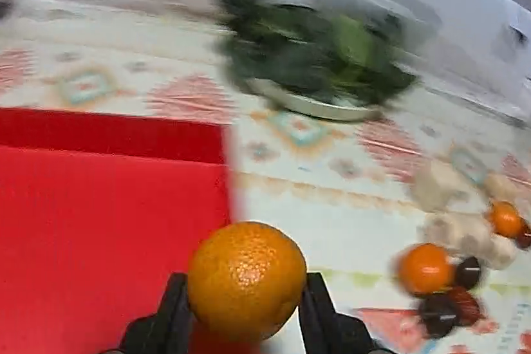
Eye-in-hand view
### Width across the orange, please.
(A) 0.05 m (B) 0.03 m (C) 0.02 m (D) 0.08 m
(B)

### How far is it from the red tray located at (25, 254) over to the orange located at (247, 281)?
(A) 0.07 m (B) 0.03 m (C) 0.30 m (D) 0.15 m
(D)

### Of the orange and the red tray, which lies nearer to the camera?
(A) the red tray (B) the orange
(B)

